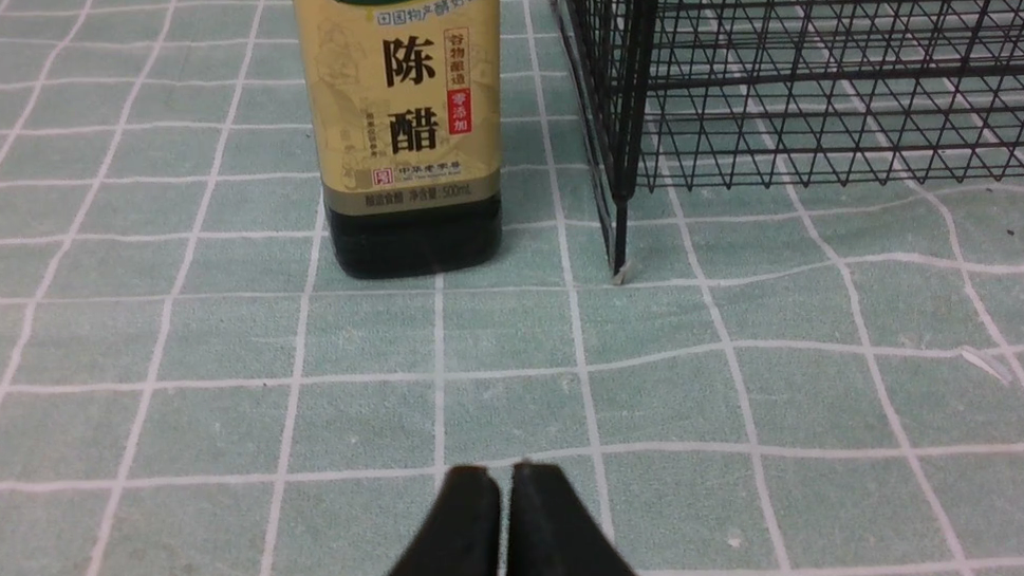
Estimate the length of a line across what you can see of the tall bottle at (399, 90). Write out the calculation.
True span ≈ 6.4 cm
Opposite edges: (308, 91), (498, 89)
Span in the image = √((498 - 308)² + (91 - 89)²) = 190 px
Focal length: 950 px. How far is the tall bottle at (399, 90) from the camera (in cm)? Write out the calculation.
Distance = focal length × true span / span in the image = 950 × 6.4 / 190 = 32.0 cm
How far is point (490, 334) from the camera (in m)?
0.337
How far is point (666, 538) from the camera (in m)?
0.274
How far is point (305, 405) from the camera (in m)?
0.308
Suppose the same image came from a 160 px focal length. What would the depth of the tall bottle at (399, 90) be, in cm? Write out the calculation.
Distance = focal length × true span / span in the image = 160 × 6.4 / 190 = 5.4 cm
